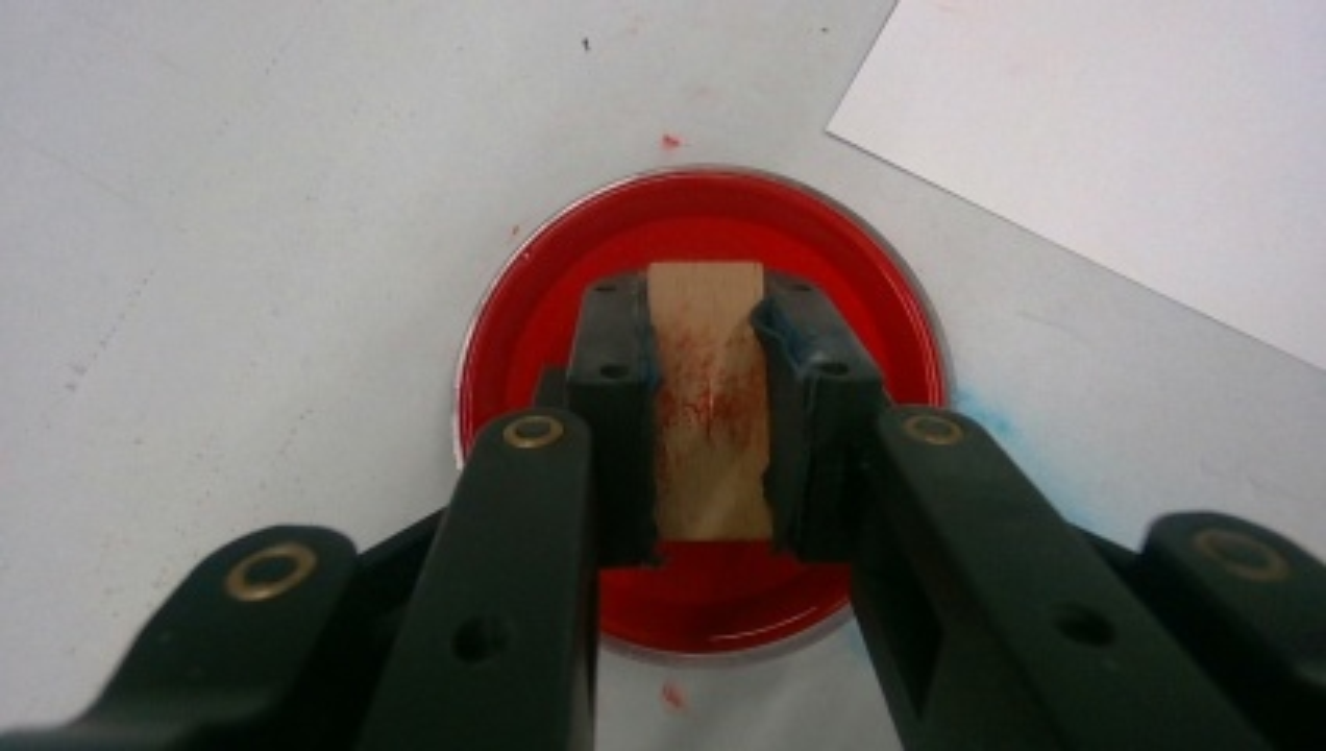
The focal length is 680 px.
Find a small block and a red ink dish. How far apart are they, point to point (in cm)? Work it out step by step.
Small block: at (708, 402), depth ≈ 10.0 cm
Red ink dish: at (533, 314), depth ≈ 11.3 cm
Offset across the image ≈ 3.2 cm
Depth offset = 11.3 − 10.0 = 1.3 cm
Straight-line distance = √(offset across the image² + depth offset²) = √(3.2² + 1.3²) = 3.5 cm
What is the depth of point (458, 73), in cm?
13.7
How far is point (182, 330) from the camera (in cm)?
13.5
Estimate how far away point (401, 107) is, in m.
0.138
